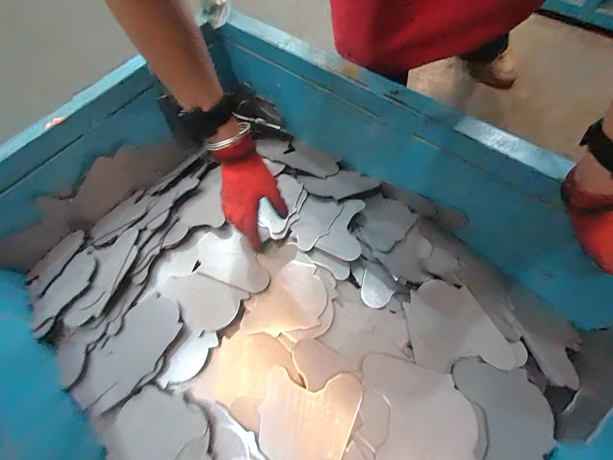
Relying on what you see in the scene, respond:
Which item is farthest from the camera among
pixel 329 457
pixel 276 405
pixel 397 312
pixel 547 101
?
pixel 547 101

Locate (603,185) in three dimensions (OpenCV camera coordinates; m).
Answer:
(0.293, -0.044, 0.279)

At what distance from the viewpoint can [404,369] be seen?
39.6 centimetres

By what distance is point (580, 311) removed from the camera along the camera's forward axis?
436 millimetres

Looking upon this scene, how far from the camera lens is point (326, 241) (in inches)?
19.55

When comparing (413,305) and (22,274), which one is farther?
(22,274)

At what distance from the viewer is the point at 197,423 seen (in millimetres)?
368

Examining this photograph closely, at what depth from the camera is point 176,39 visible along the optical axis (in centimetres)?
27.7

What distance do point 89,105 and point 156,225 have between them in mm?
242

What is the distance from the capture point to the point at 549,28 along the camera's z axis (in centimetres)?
73.6

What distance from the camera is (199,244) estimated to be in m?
0.503

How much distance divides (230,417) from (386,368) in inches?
8.65

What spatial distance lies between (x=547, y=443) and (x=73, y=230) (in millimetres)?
868

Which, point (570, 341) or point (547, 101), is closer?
point (570, 341)

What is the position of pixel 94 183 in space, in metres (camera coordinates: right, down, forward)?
(-0.431, -0.095, 0.576)

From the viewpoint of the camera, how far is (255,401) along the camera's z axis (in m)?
0.385

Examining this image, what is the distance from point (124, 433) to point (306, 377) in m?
0.253

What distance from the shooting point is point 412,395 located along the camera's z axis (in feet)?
1.244

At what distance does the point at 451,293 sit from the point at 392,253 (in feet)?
0.358

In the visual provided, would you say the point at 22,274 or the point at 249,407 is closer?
the point at 249,407

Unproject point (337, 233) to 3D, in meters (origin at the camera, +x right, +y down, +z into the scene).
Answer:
(0.055, 0.006, 0.504)

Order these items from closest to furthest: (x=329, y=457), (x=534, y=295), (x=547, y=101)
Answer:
(x=329, y=457) < (x=534, y=295) < (x=547, y=101)

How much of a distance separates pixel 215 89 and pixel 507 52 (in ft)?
2.917
